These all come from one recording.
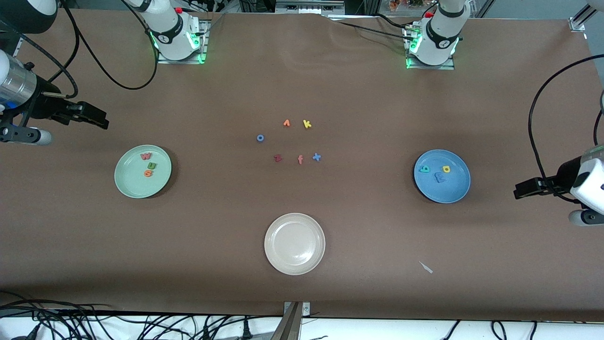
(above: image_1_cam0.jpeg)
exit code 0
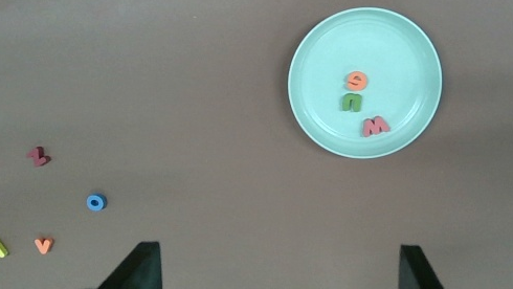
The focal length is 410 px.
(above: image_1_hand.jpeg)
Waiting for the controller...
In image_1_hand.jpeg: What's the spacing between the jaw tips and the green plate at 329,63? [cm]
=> The green plate at 329,63 is 39.1 centimeters away.
